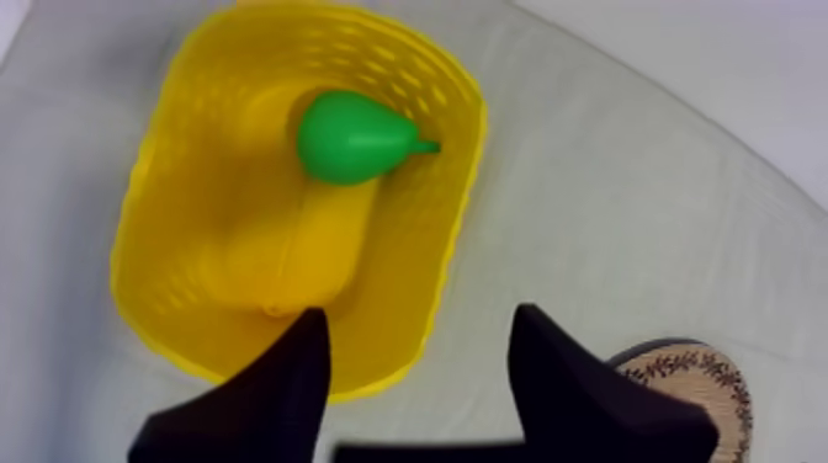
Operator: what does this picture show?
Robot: a gripper's view from above of a yellow basket holding a green pear-shaped object, with a round wooden piece off to the lower right.
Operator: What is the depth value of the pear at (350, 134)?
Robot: 295mm
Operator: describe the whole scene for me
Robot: a yellow plastic basket with a green pear-shaped object in it sits on a pale, greyish surface. a round wooden piece with a dark leafy pattern around its edge is partly visible at the lower right. the dark gripper fingers reach in from the bottom.
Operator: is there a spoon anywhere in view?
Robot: no, there isn't one
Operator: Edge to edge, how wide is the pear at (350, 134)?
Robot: 73mm
